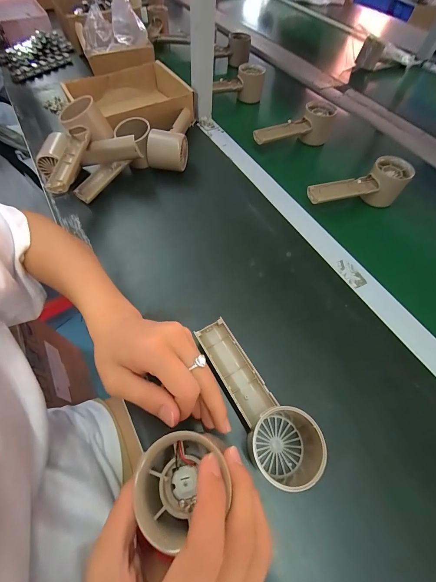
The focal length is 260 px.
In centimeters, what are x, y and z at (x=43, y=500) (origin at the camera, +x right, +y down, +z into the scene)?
(-18.3, 21.9, 27.2)

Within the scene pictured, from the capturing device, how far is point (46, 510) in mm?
270

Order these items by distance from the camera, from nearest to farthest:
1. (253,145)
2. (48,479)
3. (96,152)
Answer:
(48,479), (96,152), (253,145)

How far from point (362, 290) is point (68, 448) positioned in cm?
42.9

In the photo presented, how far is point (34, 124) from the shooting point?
1.672 feet

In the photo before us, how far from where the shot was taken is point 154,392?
18.4 centimetres

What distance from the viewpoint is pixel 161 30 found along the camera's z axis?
2.456ft

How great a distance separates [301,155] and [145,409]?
0.55 m

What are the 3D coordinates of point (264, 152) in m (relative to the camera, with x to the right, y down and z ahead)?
(0.092, -0.273, 0.515)

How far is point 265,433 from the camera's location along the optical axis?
0.25 metres

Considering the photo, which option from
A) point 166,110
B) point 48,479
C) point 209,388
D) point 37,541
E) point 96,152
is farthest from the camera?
point 166,110

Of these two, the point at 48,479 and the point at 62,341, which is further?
the point at 62,341

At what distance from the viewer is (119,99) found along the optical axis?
22.84 inches

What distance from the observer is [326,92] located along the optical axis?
62.7 centimetres

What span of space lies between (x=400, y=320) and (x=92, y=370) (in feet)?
3.36

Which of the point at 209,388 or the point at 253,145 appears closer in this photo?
the point at 209,388

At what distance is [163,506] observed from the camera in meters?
0.15

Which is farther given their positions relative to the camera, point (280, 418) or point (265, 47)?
point (265, 47)

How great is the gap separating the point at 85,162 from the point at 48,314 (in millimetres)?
804

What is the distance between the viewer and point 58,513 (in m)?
0.28

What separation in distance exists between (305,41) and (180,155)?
1223 millimetres

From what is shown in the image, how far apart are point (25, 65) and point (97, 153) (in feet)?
1.52

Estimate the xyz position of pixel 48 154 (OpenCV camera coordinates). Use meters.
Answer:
(-0.243, -0.196, 0.373)
